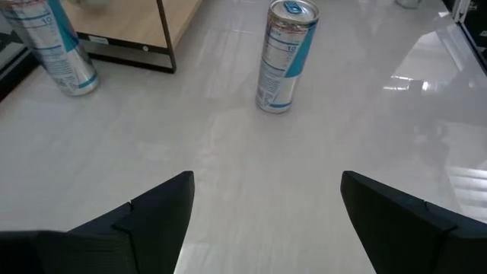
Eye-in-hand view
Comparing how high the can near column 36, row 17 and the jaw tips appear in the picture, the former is higher.
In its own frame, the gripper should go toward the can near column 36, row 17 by 226 millimetres to the left and 87 millimetres up.
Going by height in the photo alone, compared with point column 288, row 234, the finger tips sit higher.
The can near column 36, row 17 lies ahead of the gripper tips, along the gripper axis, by 181 millimetres.
